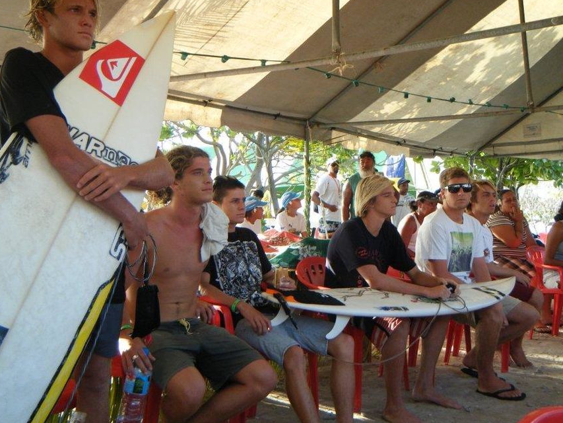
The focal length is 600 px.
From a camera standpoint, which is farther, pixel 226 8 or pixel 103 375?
pixel 226 8

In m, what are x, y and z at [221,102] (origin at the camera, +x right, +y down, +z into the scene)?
(-0.62, -1.12, 6.21)

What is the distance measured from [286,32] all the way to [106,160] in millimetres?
3854

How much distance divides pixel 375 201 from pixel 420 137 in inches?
216

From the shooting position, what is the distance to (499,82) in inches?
321

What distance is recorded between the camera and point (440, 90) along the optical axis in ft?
25.9

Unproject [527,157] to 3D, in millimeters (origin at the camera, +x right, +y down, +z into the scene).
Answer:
(3975, -871, 9605)

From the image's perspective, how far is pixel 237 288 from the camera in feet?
11.2

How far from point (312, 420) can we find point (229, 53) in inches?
152

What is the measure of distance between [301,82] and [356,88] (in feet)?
2.98

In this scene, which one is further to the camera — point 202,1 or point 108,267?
point 202,1

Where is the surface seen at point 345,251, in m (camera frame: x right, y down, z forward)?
(0.39, 0.24, 3.64)

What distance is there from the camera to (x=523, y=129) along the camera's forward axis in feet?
30.1

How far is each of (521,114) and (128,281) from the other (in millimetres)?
7719

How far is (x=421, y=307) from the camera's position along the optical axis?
3188 mm

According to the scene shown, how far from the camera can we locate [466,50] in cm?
746

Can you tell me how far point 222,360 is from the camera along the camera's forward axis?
2.76m

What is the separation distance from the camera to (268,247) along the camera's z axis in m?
6.71

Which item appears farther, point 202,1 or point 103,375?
point 202,1

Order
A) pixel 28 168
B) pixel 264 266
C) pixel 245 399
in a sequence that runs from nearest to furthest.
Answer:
pixel 28 168, pixel 245 399, pixel 264 266

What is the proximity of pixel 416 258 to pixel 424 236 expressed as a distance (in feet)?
1.00

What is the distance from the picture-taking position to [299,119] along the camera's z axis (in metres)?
7.32

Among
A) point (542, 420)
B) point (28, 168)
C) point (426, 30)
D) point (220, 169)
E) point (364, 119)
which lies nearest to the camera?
point (542, 420)
